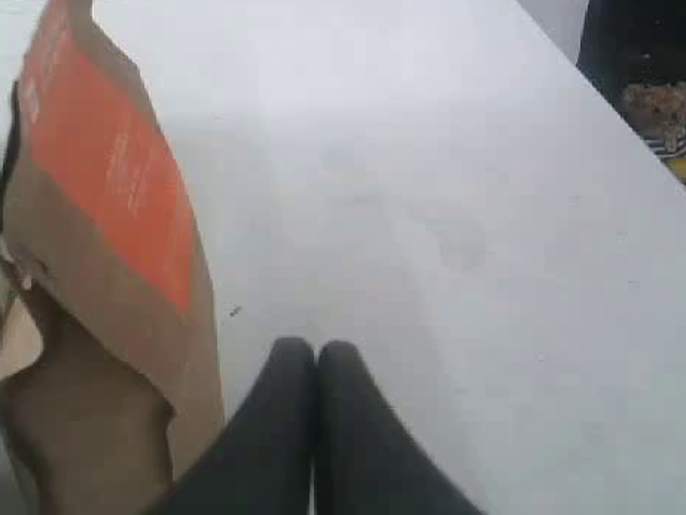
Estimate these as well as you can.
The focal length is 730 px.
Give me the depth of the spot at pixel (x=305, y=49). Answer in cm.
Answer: 56.7 cm
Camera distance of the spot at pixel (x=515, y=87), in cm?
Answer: 52.3 cm
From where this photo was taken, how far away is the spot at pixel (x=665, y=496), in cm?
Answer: 28.2 cm
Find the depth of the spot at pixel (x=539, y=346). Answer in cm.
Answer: 33.6 cm
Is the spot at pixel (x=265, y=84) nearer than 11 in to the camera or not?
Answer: no
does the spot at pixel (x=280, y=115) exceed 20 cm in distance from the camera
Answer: yes
